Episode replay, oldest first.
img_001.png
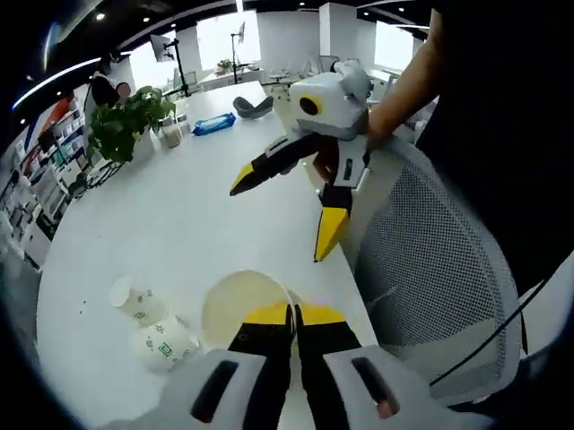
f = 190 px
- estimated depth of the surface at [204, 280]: 27 cm
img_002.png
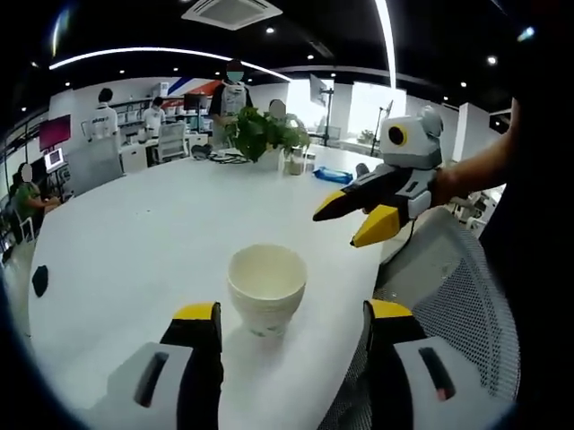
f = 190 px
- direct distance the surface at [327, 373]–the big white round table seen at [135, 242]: 45 cm
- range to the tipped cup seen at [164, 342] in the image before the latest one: 15 cm
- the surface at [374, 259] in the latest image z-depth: 37 cm
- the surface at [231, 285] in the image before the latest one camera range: 13 cm
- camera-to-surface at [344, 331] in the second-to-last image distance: 7 cm
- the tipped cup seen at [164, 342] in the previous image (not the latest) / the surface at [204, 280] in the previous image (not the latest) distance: 13 cm
